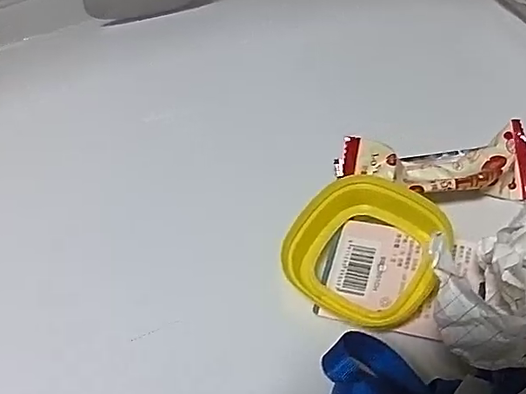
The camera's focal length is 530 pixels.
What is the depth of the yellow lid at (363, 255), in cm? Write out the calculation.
Physical size ≈ 6.9 cm
Opposite edges: (335, 313), (399, 185)
Apparent size = √((399 - 335)² + (313 - 185)²) = 143 px
Distance from the camera = focal length · physical size / apparent size = 530 · 6.9 / 143 = 25.6 cm
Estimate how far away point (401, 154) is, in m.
0.314
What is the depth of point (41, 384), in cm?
22.2
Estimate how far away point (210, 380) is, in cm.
22.9
